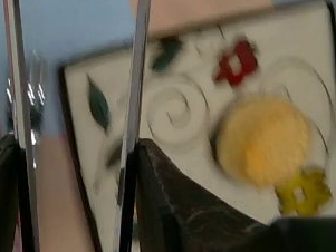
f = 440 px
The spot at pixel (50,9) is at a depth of 26.4 centimetres.
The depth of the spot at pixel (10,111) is 26.9 centimetres.
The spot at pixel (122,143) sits 29.9 centimetres from the camera.
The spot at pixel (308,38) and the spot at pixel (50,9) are 19.2 centimetres apart.
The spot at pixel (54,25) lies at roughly 26.7 centimetres from the camera.
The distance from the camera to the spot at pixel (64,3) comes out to 26.7 centimetres.
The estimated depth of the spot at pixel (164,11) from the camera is 29.7 centimetres.
